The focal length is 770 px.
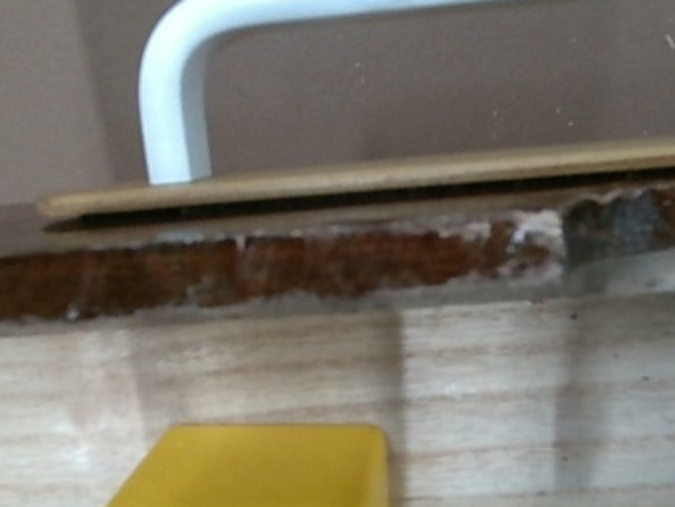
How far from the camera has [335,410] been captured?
16.0 cm

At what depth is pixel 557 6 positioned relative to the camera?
231mm

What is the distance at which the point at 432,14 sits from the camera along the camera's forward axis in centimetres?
23.7

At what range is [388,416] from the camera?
0.159 metres

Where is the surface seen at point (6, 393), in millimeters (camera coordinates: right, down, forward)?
(-71, 30, 167)

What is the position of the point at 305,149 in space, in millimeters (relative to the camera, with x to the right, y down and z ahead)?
(-10, -34, 255)

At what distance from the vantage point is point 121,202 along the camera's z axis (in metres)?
0.115

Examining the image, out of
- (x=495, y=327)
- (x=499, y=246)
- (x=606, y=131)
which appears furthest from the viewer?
(x=606, y=131)

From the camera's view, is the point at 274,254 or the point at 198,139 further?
the point at 198,139

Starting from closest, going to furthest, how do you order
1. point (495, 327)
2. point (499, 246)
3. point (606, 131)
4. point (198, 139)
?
1. point (499, 246)
2. point (198, 139)
3. point (495, 327)
4. point (606, 131)

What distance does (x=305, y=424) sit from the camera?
15.9cm

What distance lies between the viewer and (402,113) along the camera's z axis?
0.250 m

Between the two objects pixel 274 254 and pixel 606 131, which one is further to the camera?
pixel 606 131

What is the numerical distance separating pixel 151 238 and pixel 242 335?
0.220 feet

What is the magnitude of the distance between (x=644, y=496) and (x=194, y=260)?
0.116 meters

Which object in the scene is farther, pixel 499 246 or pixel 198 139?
pixel 198 139

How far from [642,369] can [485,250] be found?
3.22 inches

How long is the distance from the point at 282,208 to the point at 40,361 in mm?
85

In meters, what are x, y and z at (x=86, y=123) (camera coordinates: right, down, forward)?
(-0.083, -0.043, 0.263)

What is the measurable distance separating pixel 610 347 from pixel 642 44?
0.413 feet

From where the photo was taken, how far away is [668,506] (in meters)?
0.156

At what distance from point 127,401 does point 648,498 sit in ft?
0.371

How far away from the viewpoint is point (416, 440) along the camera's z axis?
159mm
